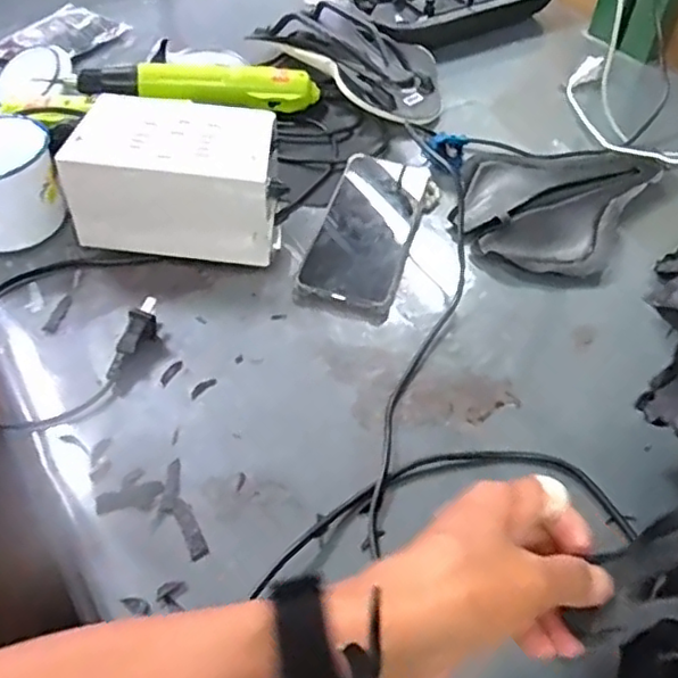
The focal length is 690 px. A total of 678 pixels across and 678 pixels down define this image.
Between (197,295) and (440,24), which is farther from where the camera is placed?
(440,24)

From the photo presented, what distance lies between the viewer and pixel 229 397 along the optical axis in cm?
49.1

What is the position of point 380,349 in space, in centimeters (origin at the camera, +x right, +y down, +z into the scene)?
(3.2, 0.6, 51.8)

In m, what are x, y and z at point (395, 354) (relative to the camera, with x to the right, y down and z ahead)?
(0.042, 0.009, 0.513)

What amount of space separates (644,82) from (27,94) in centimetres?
69.1

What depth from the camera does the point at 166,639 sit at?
0.909 feet

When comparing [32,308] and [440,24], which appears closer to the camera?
[32,308]

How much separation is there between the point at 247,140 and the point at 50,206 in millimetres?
179

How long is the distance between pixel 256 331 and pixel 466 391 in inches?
6.41

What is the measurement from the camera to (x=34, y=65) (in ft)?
2.178

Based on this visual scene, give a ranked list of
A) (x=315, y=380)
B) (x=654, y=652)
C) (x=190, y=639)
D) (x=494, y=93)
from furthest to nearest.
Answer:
1. (x=494, y=93)
2. (x=315, y=380)
3. (x=654, y=652)
4. (x=190, y=639)

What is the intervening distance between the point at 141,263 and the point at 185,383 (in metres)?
0.130

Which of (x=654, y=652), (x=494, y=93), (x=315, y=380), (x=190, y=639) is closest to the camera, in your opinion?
(x=190, y=639)

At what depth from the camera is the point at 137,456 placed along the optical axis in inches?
18.21

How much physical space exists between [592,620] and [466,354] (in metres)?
0.218

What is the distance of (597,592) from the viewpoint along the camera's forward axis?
331 millimetres

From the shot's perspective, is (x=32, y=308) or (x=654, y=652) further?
(x=32, y=308)

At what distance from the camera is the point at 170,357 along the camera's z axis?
1.676 ft

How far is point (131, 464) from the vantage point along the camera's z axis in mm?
459

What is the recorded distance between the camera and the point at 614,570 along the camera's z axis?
1.130 ft

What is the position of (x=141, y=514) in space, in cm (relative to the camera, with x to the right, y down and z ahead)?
(-11.8, 10.3, 43.8)

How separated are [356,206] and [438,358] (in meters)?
0.164

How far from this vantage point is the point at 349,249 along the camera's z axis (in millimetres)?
563
